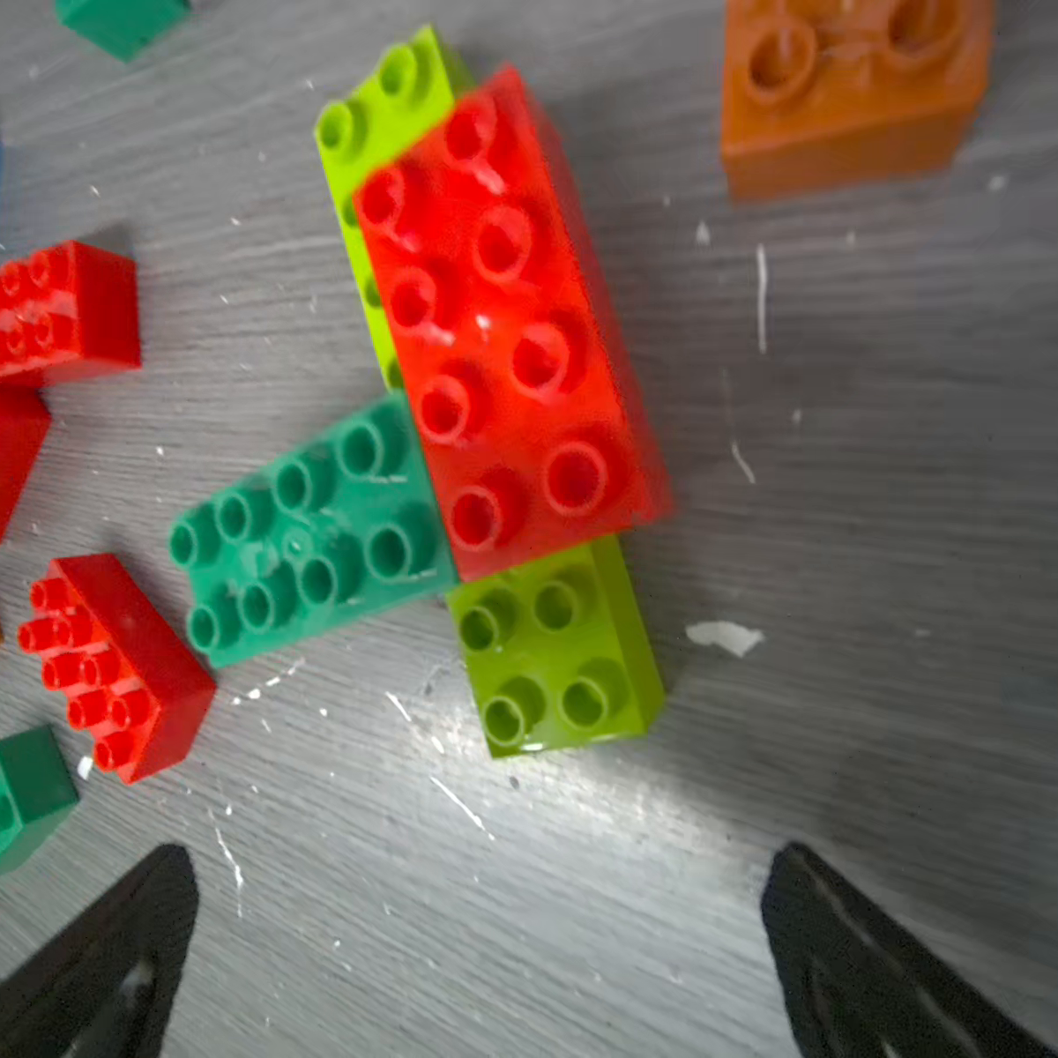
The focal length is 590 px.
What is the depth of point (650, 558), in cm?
11.9
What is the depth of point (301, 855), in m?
0.17
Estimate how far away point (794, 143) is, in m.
0.09
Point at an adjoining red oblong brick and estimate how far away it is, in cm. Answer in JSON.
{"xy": [547, 472], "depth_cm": 8.9}
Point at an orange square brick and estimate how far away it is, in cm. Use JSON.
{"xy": [853, 82], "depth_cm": 8.2}
